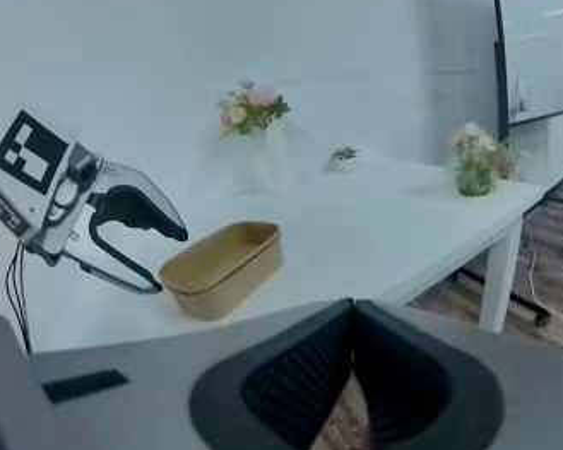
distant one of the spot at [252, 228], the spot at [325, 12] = spot at [325, 12]
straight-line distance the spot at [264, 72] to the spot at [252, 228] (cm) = 52.9
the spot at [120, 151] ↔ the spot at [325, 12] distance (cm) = 76.1
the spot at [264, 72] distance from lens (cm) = 70.8
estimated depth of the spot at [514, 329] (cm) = 80.0
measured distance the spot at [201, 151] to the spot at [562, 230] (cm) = 214.1
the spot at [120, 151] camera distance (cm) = 70.5
